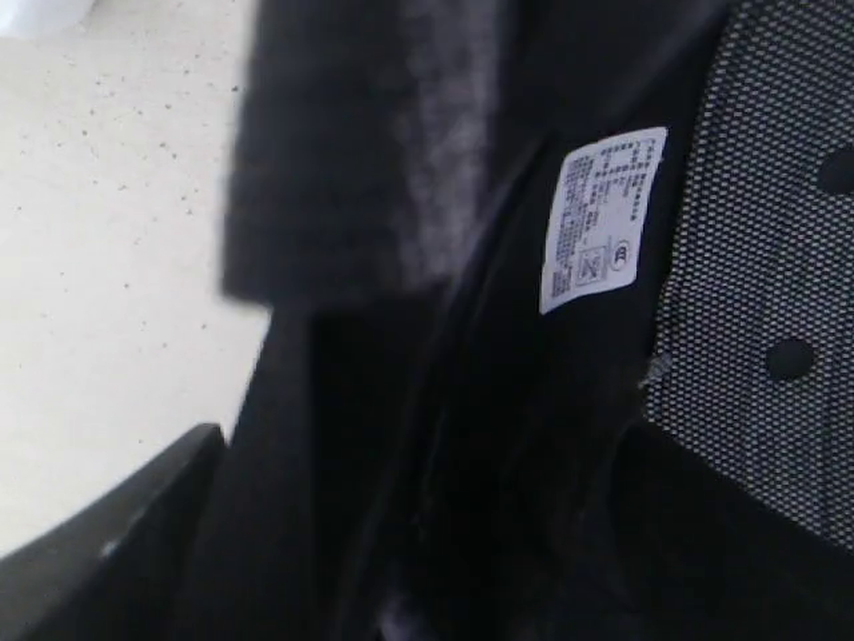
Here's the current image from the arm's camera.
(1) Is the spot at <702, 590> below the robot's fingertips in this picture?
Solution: yes
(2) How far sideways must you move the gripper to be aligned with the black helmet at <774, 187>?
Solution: right by 0.09 m
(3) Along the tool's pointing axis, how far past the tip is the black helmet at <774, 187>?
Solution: roughly 0.07 m
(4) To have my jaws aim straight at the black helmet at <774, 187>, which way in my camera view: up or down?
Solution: up
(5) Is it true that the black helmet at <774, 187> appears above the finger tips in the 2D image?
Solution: yes
